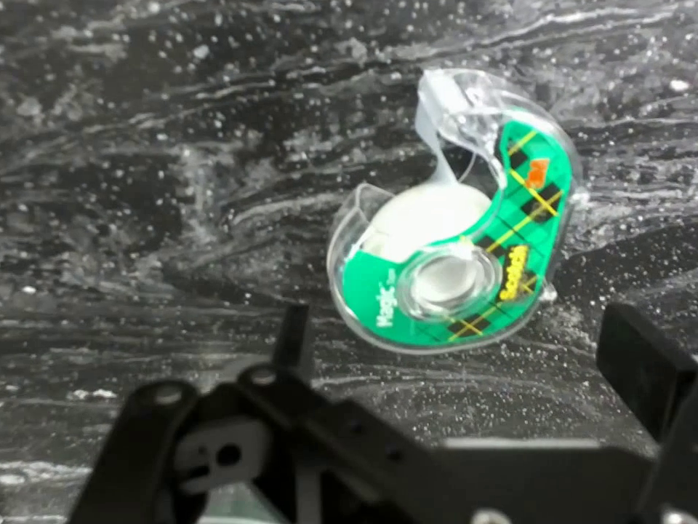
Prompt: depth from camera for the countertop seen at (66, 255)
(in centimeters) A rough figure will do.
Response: Around 32 centimeters.

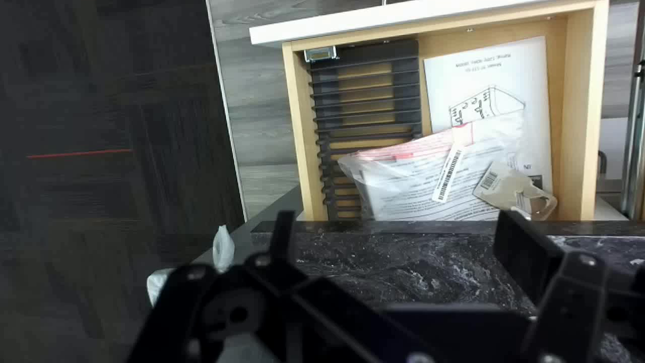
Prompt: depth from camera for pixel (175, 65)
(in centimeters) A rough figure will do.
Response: Around 144 centimeters.

